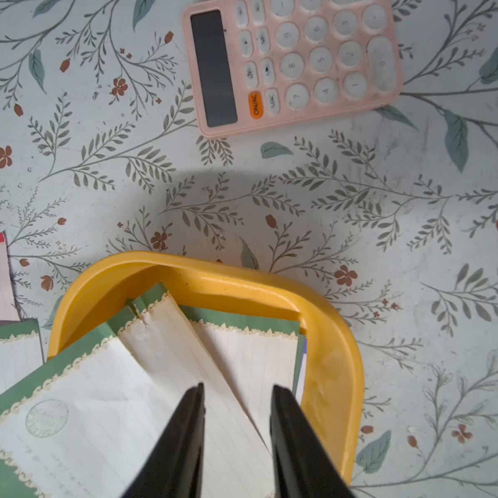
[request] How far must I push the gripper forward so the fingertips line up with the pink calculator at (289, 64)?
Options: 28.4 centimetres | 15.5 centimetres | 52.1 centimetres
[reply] 15.5 centimetres
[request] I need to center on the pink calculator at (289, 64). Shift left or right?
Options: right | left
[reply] right
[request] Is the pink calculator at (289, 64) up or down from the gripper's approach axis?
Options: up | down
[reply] up
